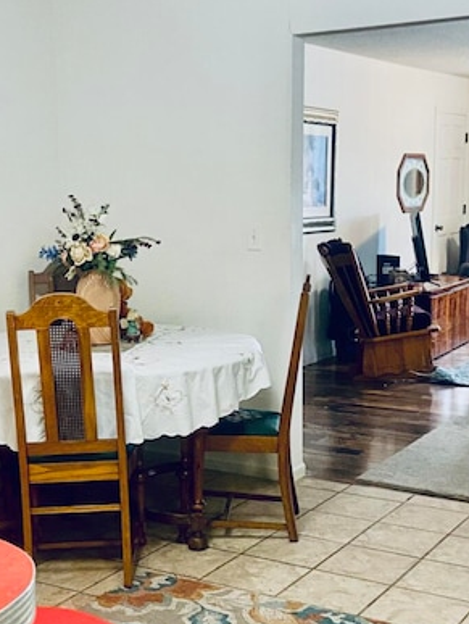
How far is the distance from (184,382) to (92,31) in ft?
6.97

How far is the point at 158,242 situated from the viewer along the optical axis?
4.75 meters

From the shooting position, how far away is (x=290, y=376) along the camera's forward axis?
3937mm

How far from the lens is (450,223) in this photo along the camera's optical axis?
1003 centimetres

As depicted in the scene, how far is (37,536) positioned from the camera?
3.94 m

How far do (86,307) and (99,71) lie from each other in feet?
6.30

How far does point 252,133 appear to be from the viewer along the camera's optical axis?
4480mm

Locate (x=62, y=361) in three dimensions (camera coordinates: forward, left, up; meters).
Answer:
(3.36, 0.60, -0.17)

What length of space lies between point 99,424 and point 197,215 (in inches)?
59.9

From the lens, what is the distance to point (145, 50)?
4.69m

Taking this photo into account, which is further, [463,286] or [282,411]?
[463,286]

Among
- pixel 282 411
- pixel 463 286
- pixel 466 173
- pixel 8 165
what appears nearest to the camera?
pixel 282 411

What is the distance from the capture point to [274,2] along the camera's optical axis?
4.34 meters

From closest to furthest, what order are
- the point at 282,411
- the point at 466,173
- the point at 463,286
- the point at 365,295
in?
the point at 282,411
the point at 365,295
the point at 463,286
the point at 466,173

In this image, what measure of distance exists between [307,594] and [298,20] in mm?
2435

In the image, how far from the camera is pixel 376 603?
3304mm

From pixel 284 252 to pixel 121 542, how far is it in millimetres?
1578

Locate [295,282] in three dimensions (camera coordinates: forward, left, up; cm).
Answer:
(453, -28, 13)

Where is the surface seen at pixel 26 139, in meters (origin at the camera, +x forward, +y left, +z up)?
(4.78, 1.02, 0.84)

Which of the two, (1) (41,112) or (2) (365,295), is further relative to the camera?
(2) (365,295)

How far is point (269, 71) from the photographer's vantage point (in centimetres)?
440

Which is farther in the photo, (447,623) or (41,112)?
(41,112)

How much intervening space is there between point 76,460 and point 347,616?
3.58ft
